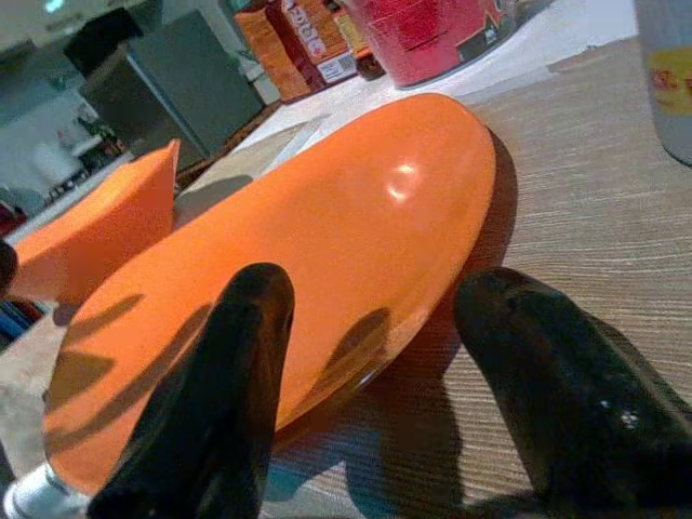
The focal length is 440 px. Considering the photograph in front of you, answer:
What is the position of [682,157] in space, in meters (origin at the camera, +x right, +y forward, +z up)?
(0.090, 0.116, 0.026)

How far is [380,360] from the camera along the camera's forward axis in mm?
112

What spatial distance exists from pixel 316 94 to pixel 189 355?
0.529 m

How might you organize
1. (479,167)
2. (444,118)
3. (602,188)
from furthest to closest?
(444,118), (479,167), (602,188)

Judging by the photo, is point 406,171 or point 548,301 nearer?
point 548,301

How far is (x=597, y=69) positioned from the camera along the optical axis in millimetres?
193

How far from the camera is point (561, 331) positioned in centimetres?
6.9

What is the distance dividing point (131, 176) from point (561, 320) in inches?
15.76

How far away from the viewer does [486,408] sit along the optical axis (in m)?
0.095

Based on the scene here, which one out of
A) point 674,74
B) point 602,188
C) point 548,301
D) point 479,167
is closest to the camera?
point 548,301

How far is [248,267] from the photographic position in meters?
0.104

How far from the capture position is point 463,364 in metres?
0.107

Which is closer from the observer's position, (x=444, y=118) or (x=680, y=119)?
(x=680, y=119)

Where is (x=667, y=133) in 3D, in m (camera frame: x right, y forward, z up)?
(0.088, 0.119, 0.033)

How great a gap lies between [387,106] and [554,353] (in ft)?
0.678

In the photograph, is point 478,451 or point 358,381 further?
point 358,381

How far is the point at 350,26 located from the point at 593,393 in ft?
1.411

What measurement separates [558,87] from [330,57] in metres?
0.361

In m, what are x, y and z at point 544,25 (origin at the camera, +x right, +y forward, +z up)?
(0.131, 0.288, 0.153)

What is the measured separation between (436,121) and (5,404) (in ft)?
0.991

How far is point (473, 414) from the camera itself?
9.5 centimetres

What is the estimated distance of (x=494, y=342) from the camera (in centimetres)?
8.7

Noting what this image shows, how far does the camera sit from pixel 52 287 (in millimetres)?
273
